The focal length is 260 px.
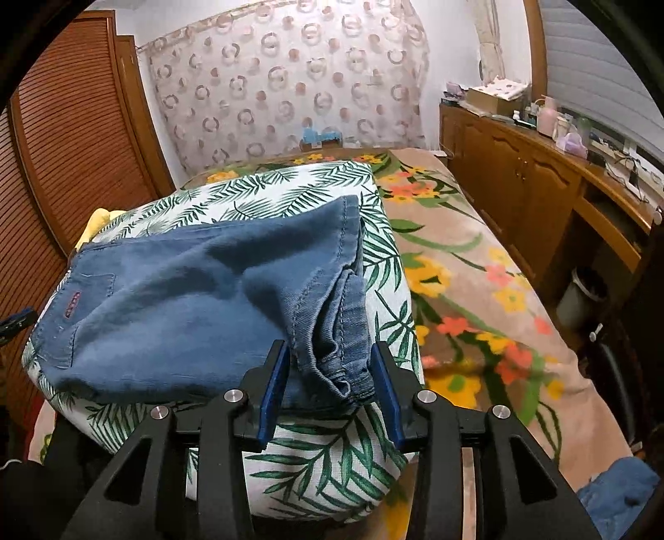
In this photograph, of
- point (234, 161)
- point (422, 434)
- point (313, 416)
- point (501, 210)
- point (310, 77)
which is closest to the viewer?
point (422, 434)

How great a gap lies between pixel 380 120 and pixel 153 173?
1.649 meters

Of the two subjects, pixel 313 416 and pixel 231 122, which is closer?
pixel 313 416

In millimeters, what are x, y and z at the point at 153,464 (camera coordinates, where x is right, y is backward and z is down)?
(-46, -49, 47)

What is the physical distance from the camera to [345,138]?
1.859 metres

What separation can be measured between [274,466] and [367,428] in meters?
0.066

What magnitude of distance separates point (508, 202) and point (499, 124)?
0.457 m

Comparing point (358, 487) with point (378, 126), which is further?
point (378, 126)

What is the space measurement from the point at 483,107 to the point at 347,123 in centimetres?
104.1

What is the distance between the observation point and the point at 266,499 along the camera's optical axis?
0.129 metres

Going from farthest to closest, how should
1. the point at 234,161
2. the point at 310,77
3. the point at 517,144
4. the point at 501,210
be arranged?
the point at 234,161 → the point at 310,77 → the point at 501,210 → the point at 517,144

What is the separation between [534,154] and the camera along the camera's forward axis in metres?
0.832

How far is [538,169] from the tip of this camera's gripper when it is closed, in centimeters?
133.9

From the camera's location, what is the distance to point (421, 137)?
1809 millimetres

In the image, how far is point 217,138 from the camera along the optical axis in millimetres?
1793

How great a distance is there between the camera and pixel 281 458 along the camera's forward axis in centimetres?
14.5

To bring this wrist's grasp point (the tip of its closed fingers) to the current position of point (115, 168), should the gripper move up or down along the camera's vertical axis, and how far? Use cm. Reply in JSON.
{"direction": "up", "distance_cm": 59.8}

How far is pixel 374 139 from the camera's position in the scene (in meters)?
1.854

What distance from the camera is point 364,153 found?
136.9 centimetres

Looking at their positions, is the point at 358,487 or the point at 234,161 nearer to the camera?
the point at 358,487

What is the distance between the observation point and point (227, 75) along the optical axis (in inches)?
55.75

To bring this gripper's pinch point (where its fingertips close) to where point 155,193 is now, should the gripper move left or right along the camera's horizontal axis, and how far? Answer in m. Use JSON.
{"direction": "left", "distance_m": 0.931}

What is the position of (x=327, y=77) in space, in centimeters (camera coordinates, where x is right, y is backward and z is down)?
(0.3, -151.4, -158.0)

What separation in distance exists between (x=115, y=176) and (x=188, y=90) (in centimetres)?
122.2

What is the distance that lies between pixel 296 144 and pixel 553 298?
207.6 centimetres

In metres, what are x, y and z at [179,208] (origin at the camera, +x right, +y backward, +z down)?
(-0.266, -0.412, -0.148)

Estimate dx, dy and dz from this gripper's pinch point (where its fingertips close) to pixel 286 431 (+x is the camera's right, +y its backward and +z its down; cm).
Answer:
(-2.8, -2.9, 5.7)
